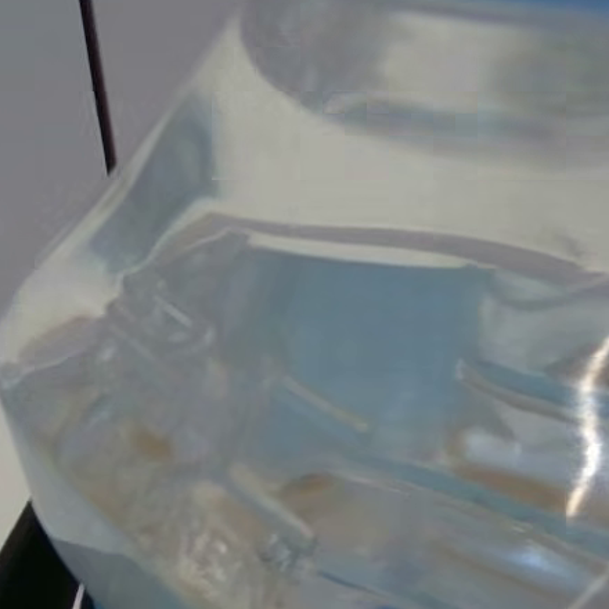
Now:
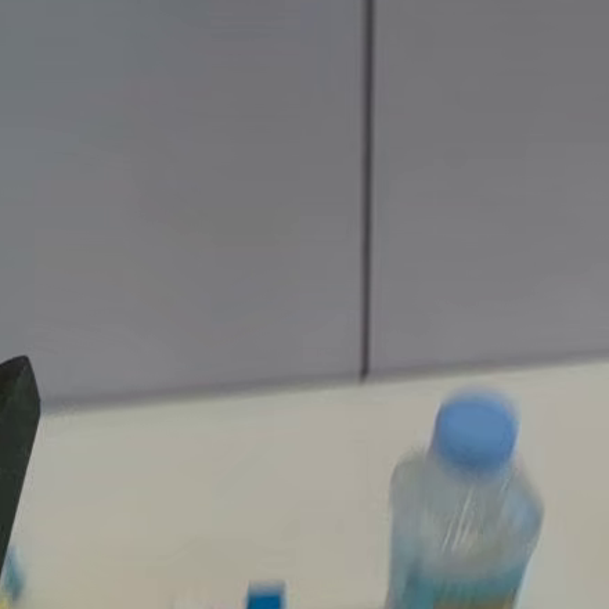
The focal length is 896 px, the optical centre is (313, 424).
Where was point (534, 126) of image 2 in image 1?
out of view
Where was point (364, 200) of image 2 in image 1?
out of view
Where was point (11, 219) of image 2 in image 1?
out of view
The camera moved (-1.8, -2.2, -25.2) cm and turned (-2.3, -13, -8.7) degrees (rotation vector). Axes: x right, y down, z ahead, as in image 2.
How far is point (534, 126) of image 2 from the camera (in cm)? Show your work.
Match in image 1: out of view, so can't triangulate
Depth ~ 49.0 cm
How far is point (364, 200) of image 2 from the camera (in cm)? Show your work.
Match in image 1: out of view, so can't triangulate
Depth ~ 51.7 cm
